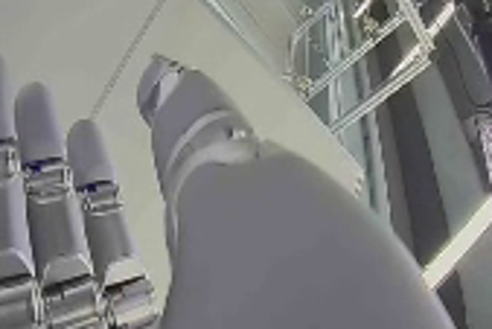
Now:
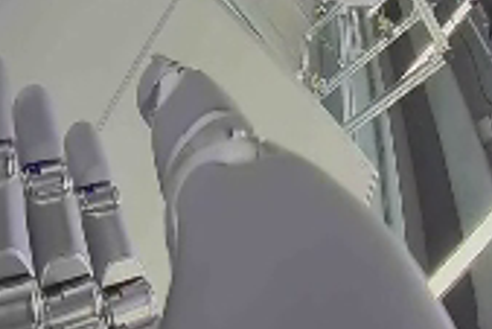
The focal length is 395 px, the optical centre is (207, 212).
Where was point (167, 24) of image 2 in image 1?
[153, 26]
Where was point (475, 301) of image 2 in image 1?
[463, 300]
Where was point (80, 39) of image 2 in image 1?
[64, 42]
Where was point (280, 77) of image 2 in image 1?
[267, 78]
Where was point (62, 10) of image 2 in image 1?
[46, 13]
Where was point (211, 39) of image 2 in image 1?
[195, 41]
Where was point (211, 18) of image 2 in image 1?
[195, 20]
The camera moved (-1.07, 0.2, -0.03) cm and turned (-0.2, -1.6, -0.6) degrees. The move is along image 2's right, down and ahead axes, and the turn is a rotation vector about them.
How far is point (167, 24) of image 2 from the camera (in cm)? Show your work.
Match in image 1: (153, 26)
Lens distortion: too large to triangulate
Estimated depth ≈ 130.7 cm
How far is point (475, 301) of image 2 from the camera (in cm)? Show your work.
Match in image 1: (463, 300)
Lens distortion: too large to triangulate
Estimated depth ≈ 238.0 cm
